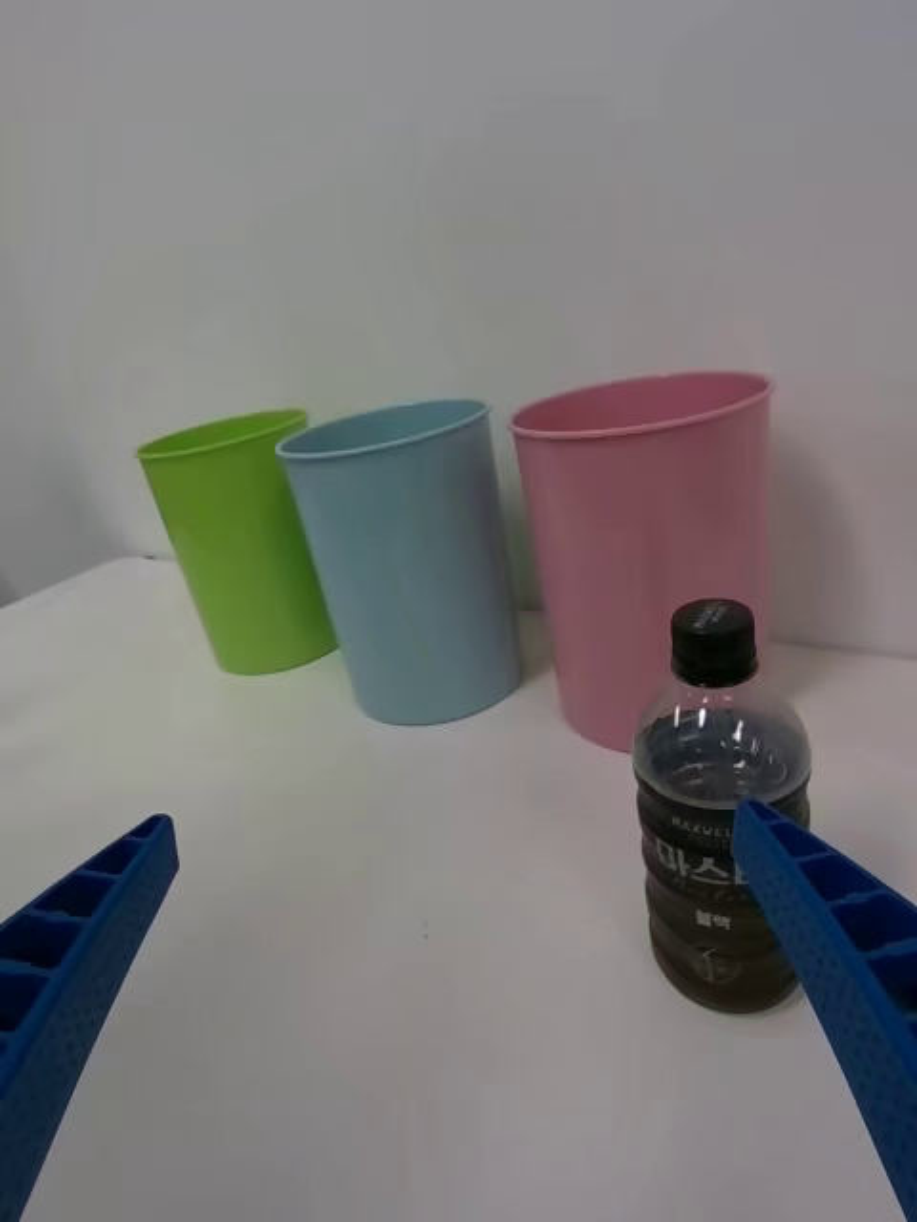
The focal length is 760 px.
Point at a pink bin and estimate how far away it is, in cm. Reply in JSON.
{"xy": [621, 506], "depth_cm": 43.0}
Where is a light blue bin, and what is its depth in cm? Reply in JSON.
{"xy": [405, 537], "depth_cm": 52.4}
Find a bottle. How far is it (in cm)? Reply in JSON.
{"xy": [715, 732], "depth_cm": 28.2}
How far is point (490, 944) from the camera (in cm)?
38.8
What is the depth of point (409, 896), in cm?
42.9
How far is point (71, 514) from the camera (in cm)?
119.2
